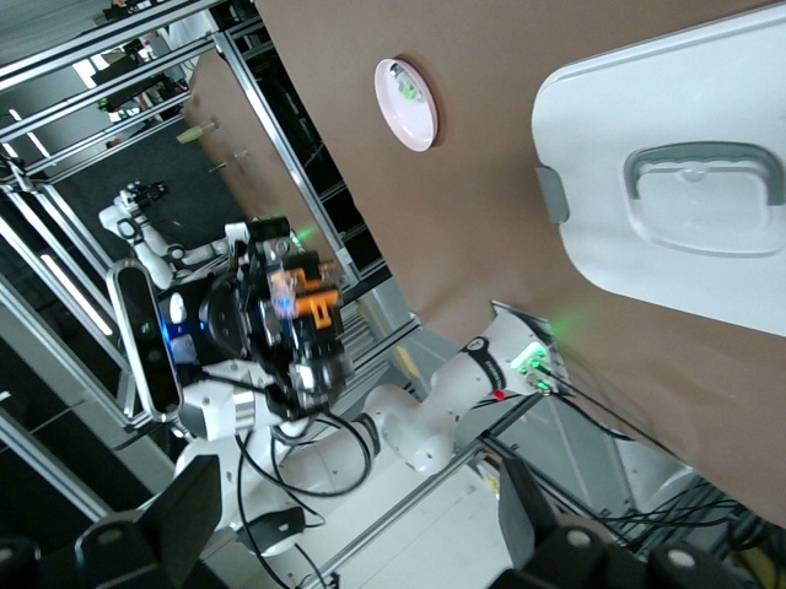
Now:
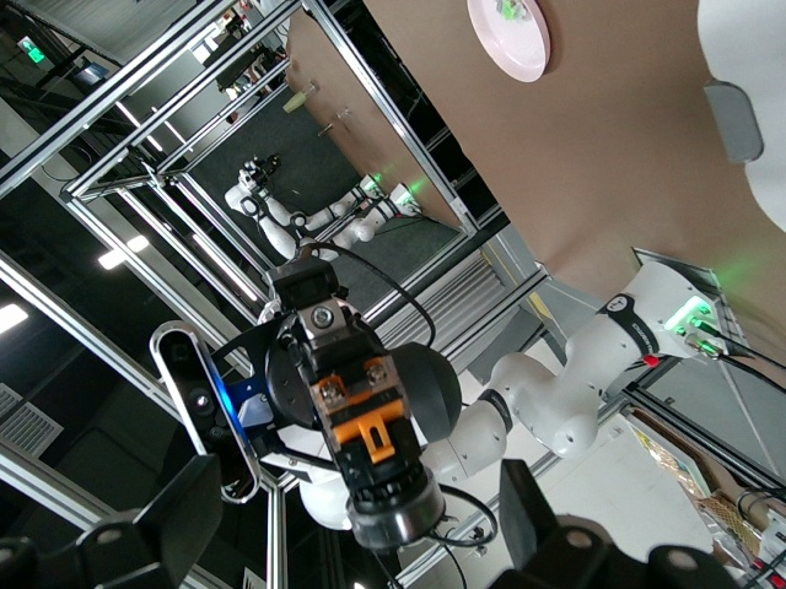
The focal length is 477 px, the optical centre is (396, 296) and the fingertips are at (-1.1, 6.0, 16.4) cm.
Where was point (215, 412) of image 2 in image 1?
[155, 339]
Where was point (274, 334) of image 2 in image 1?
[209, 287]
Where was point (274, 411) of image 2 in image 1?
[201, 350]
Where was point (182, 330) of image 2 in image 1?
[138, 268]
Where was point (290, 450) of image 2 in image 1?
[214, 377]
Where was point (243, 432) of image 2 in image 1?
[174, 364]
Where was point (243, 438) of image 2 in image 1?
[174, 368]
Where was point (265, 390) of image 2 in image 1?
[195, 330]
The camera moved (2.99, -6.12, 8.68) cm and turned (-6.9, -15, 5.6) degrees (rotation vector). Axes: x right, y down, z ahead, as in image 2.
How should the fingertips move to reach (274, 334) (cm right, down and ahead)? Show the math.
Same point in image 1: (209, 287)
Lens distortion: small
Corrected for the turn = (209, 287) rotated by (6.9, 15, -5.6) degrees = (339, 243)
Parallax in y = 243 - 334 = -91 px
Pixels from centre = 243 - 296 = -53 px
Depth = (focal length * move down - pixels from centre * move ahead) / parallax = (477 * (-6.12) - (-53) * 8.68) / (-91) = (-2919.24 - (-460.04)) / (-91) = -2459.2 / (-91) = 27.0 cm
Right of the camera = (x - centre x) * depth / focal length = (274 - 396) * 27.0 / 477 = -6.9 cm
Down from the camera = (y - centre y) * depth / focal length = (334 - 296) * 27.0 / 477 = 2.2 cm
Offset = (right, down, depth) - fingertips = (-6.9, 2.2, 27.0) - (-1.1, 6.0, 16.4) = (-5.8, -3.8, 10.6) cm
Would the fingertips close on that exact spot? no
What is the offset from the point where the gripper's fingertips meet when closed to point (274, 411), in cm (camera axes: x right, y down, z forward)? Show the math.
Same point in image 1: (201, 350)
Lens distortion: small
Corrected for the turn = (201, 350) rotated by (6.9, 15, -5.6) degrees = (339, 302)
Parallax in y = 302 - 411 = -109 px
Pixels from centre = 302 - 296 = 6 px
Depth = (focal length * move down - pixels from centre * move ahead) / parallax = (477 * (-6.12) - 6 * 8.68) / (-109) = (-2919.24 - 52.08) / (-109) = -2971.32 / (-109) = 27.3 cm
Right of the camera = (x - centre x) * depth / focal length = (274 - 396) * 27.3 / 477 = -7.0 cm
Down from the camera = (y - centre y) * depth / focal length = (411 - 296) * 27.3 / 477 = 6.6 cm
Offset = (right, down, depth) - fingertips = (-7.0, 6.6, 27.3) - (-1.1, 6.0, 16.4) = (-5.9, 0.6, 10.9) cm
Would the fingertips close on that exact spot? no
